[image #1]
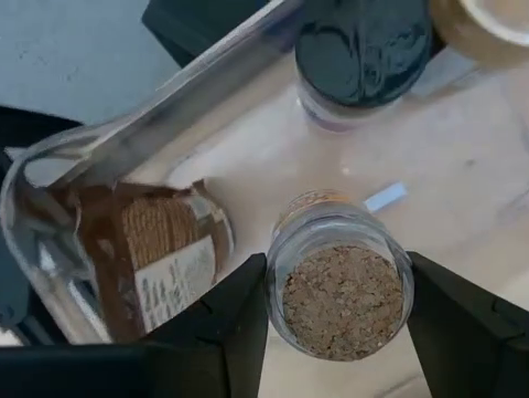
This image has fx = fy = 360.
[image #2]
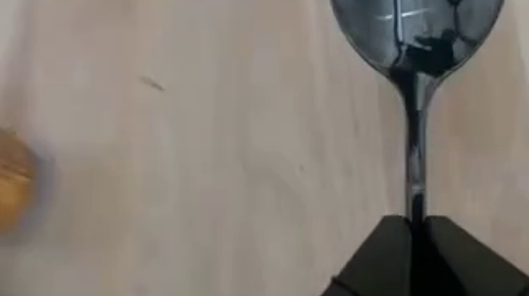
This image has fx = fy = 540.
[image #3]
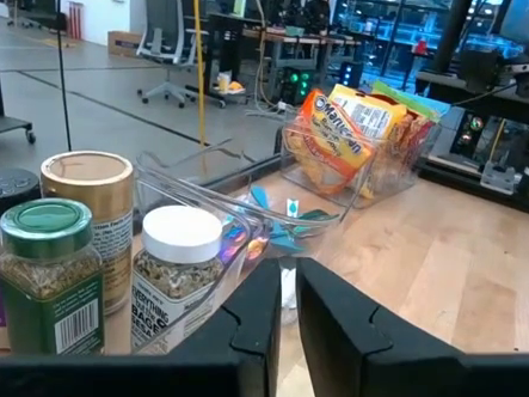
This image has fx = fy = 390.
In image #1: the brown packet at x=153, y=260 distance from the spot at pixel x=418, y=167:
16.3 cm
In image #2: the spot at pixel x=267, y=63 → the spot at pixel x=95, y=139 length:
7.3 cm
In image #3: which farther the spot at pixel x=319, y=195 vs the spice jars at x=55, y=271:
the spot at pixel x=319, y=195
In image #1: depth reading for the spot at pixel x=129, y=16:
96.7 cm
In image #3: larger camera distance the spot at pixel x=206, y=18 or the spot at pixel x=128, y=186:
the spot at pixel x=206, y=18
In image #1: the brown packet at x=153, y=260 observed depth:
14.7 cm
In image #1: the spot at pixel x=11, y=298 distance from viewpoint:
23.9 cm
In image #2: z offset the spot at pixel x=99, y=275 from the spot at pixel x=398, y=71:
9.4 cm
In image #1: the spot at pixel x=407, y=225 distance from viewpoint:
22.2 cm
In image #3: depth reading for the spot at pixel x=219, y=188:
50.2 cm
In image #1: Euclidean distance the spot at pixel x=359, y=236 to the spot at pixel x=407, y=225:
15.2 cm
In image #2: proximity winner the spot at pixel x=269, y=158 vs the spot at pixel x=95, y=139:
the spot at pixel x=269, y=158
